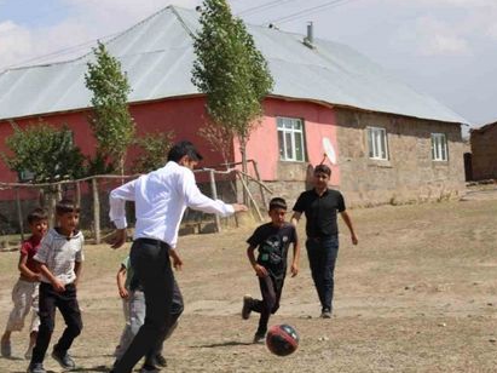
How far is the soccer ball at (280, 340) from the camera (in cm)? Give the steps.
Edge pixels: (265, 340), (299, 340)
Physical span: about 30.0 cm
Span in the image = 299 - 265 = 34 px
Focal length: about 1110 px
Depth = focal length * physical span / span in the image = 1110 * 30.0 / 34 = 979.4 cm
